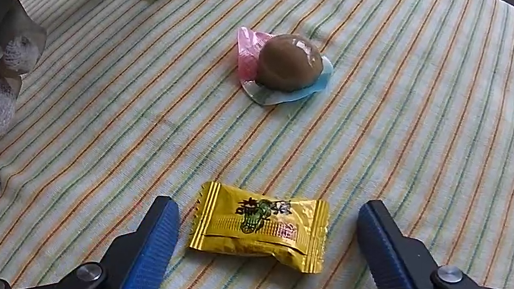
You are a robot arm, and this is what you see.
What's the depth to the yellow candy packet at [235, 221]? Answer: Roughly 4.4 inches from the viewpoint.
